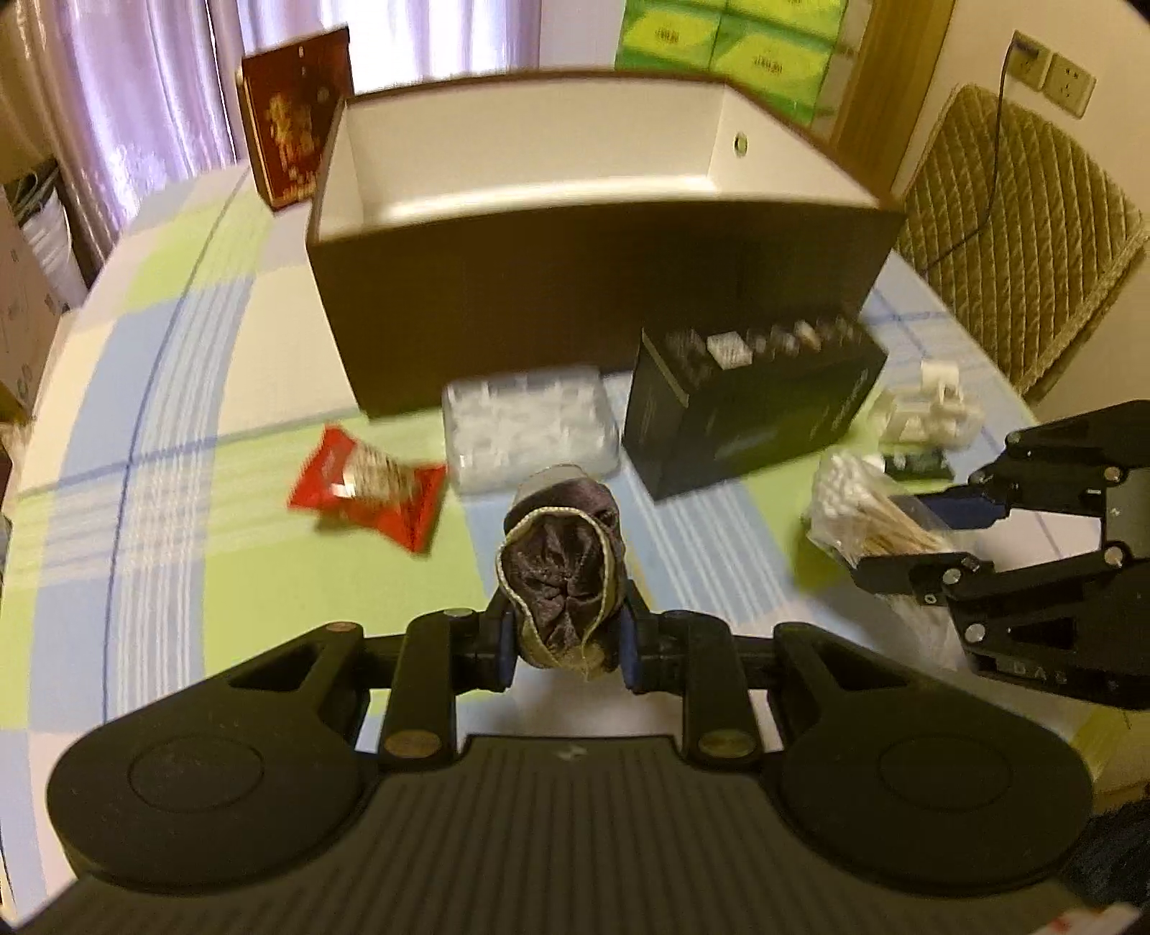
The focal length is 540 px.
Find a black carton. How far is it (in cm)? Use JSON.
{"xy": [749, 416], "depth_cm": 23.2}
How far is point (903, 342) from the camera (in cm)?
36.4
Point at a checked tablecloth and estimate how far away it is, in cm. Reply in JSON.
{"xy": [181, 430], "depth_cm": 27.6}
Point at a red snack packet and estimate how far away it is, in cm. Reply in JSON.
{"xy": [375, 490], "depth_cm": 23.5}
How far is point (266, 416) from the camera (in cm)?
28.7
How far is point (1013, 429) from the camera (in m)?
0.32
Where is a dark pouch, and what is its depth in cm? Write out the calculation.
Pixel: (560, 576)
Opposite edges: (498, 579), (625, 568)
Size in pixels = sqrt((625 - 498)^2 + (579 - 568)^2) = 127 px
Physical size: about 3.0 cm
Distance = focal length * physical size / size in pixels = 540 * 3.0 / 127 = 12.8 cm
